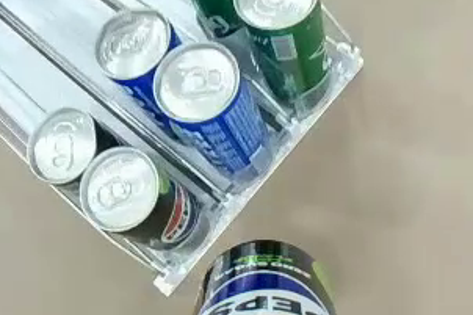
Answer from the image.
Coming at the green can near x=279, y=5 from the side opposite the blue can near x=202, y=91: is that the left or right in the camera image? Right
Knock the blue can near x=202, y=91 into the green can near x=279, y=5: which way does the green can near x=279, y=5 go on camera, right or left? Right
